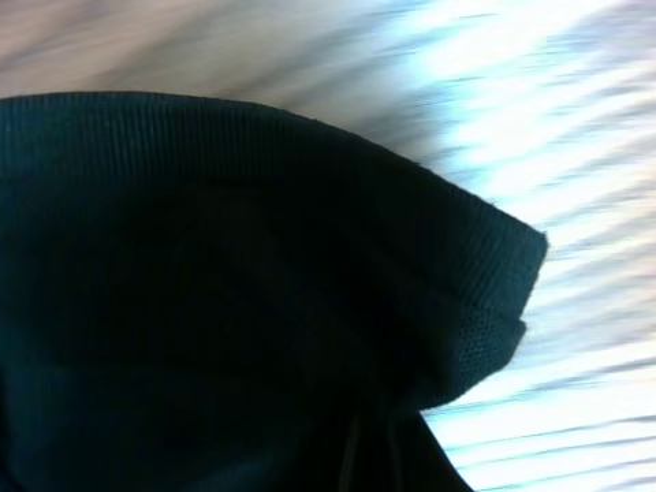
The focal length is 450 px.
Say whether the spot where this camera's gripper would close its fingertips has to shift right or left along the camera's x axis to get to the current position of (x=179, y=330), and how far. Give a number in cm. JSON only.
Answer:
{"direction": "left", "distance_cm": 3.9}

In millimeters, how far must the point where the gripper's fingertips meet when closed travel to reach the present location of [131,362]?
51

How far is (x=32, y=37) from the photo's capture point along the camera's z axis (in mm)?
86

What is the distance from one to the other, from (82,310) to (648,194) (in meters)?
0.117

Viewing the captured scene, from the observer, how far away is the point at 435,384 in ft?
0.283

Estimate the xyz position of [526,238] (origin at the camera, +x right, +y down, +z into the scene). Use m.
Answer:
(0.037, -0.001, 0.080)

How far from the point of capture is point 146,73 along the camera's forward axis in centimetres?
8.6

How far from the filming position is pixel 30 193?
0.088 m

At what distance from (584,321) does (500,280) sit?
2.5 centimetres

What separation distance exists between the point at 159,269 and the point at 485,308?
6.4 cm

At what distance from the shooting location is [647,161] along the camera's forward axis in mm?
81

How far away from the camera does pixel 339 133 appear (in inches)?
3.12

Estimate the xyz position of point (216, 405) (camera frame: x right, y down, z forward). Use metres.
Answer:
(-0.024, 0.034, 0.098)

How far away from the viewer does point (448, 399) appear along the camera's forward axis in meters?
0.088

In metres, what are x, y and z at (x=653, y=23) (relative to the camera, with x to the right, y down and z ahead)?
(0.061, -0.042, 0.077)

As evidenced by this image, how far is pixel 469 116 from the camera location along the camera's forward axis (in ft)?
0.271

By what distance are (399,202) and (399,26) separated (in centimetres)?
3.3

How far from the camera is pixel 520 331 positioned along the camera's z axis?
0.086m

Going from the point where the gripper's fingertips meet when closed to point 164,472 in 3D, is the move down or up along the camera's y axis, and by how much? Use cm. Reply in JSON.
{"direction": "down", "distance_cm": 1.8}

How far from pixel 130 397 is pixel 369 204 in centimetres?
6.6

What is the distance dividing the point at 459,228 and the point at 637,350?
0.167ft

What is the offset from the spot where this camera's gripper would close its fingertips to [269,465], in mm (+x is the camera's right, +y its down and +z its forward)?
(-21, 14, 4)
